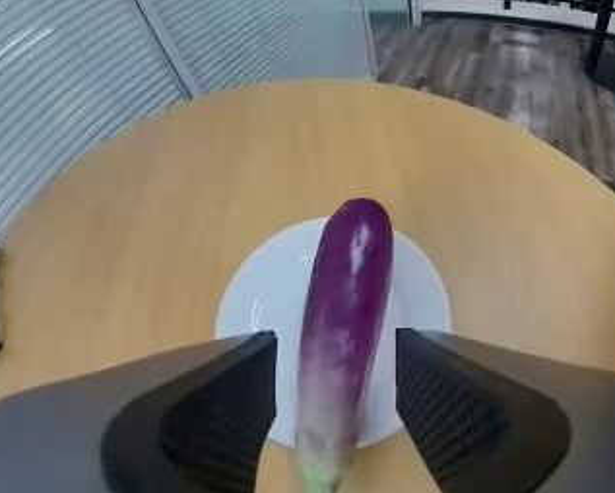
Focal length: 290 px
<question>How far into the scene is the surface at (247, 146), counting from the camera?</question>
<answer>32.8cm</answer>
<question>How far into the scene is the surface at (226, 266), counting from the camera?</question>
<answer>25.1cm</answer>
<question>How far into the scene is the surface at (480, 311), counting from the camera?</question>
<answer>17.5cm</answer>
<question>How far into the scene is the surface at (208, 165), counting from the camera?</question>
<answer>33.2cm</answer>
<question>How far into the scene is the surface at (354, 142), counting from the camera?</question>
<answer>28.2cm</answer>
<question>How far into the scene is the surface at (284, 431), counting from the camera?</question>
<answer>16.8cm</answer>
